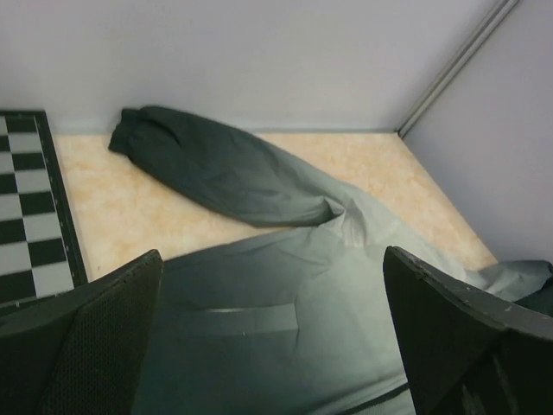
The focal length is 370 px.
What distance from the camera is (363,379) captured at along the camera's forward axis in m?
0.490

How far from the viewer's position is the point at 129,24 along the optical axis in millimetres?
510

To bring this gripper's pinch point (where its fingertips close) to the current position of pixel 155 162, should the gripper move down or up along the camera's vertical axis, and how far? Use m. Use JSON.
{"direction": "up", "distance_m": 0.087}

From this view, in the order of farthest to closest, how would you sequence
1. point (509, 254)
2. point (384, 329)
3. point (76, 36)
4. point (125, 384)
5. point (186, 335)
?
point (509, 254) > point (384, 329) > point (76, 36) > point (186, 335) > point (125, 384)

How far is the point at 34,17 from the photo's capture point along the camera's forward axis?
1.496 feet

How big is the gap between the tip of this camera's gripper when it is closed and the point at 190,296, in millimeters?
351

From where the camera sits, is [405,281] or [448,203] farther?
[448,203]

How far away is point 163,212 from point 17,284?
20.4 cm

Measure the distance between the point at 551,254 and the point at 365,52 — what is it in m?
0.577

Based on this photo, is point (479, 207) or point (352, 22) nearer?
point (352, 22)

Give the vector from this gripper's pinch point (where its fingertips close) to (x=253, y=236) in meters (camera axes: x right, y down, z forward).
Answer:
(-0.034, 0.024, 0.416)

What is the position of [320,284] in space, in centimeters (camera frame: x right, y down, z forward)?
(6.6, 11.2, 55.0)

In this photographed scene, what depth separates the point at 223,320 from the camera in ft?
1.545

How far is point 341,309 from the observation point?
1.772ft

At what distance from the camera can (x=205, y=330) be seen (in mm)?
454

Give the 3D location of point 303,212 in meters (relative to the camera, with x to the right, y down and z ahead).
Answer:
(0.043, 0.007, 0.588)

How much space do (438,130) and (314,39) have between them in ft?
1.548

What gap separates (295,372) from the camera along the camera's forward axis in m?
0.463

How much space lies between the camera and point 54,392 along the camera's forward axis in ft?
0.246

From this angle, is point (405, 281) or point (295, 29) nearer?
point (405, 281)

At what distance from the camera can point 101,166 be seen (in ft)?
1.828

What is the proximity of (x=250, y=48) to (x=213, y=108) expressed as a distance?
13.1 cm

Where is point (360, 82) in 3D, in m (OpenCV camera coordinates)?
(0.185, -0.273, 0.816)

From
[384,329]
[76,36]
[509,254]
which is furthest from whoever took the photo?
[509,254]

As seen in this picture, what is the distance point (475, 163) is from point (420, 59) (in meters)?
0.282

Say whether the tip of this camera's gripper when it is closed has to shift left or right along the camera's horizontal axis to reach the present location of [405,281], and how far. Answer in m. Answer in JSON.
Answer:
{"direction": "right", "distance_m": 0.044}

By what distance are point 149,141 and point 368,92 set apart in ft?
1.692
